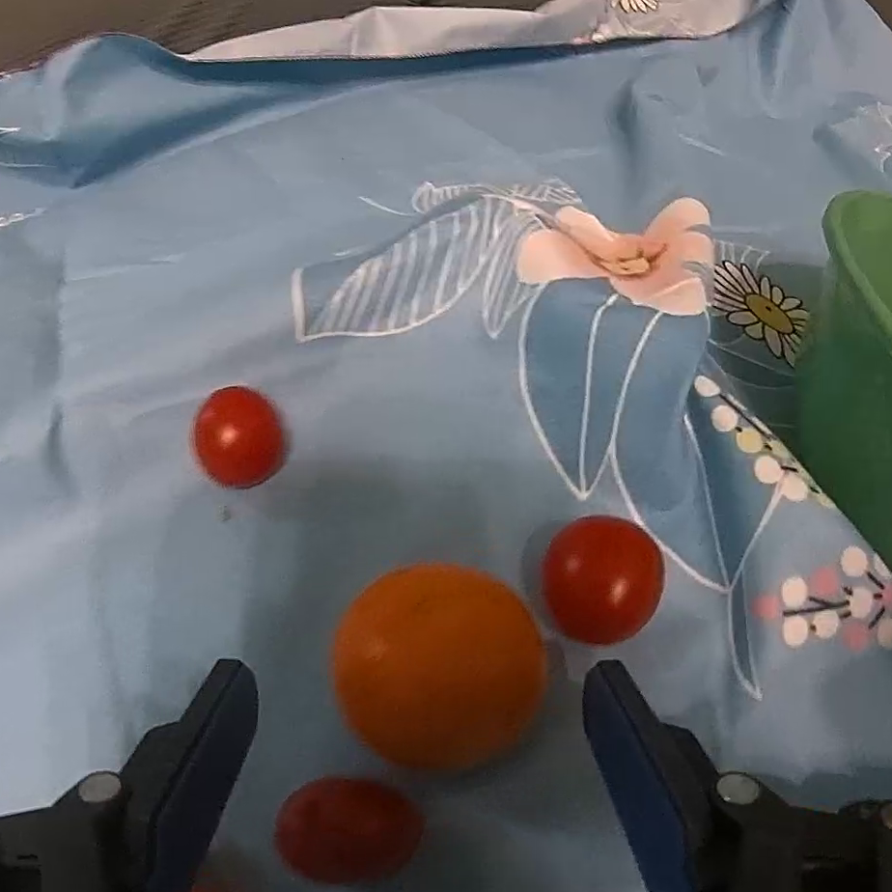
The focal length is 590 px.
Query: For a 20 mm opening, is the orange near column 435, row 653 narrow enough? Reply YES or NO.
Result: NO
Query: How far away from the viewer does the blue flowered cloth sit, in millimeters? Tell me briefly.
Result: It's roughly 184 mm from the lens.
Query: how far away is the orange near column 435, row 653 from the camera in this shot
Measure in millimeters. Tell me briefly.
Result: The camera is 110 mm from the orange near column 435, row 653.
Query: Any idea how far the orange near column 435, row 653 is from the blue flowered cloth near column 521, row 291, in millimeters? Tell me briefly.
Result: The distance is about 128 mm.
